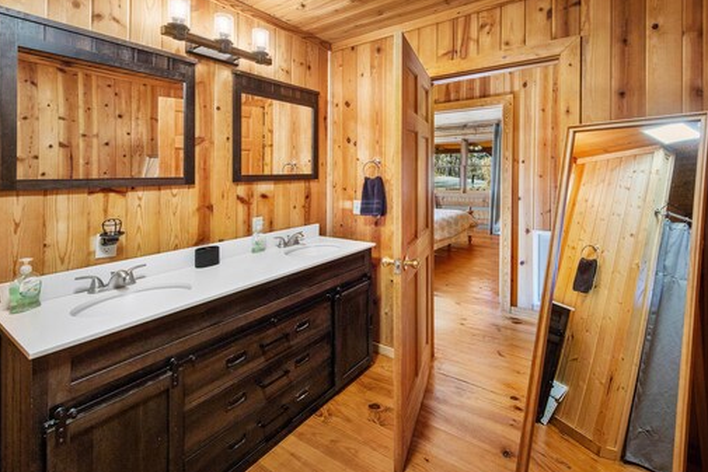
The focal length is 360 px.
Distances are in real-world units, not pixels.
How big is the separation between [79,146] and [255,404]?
4.70 feet

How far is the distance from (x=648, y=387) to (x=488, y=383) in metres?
1.20

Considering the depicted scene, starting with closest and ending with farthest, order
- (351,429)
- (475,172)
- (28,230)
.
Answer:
(28,230) → (351,429) → (475,172)

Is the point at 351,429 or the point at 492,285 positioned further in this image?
the point at 492,285

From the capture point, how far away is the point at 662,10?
1.60m

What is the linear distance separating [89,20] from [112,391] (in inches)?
63.5

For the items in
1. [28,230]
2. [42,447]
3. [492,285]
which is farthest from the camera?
[492,285]

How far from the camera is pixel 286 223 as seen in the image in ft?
8.99

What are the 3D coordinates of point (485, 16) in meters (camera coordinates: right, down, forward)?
(0.84, -1.39, 2.17)

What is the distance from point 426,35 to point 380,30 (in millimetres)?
390

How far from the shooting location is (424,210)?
2.24 meters

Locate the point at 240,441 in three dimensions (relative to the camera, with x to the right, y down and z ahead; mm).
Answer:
(-512, 954, 1735)

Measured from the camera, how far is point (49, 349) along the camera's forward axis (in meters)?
1.13

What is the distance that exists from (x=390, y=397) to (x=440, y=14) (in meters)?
2.55

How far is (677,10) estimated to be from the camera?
157 cm

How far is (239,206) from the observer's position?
242 cm

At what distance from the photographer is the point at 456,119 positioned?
277 inches

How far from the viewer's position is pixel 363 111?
280 cm

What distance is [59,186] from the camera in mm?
1689

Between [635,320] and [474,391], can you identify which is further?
[474,391]

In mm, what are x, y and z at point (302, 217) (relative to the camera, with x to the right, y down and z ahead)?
(-385, -145, 2856)

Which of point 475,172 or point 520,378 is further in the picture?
point 475,172

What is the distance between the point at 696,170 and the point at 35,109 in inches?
105
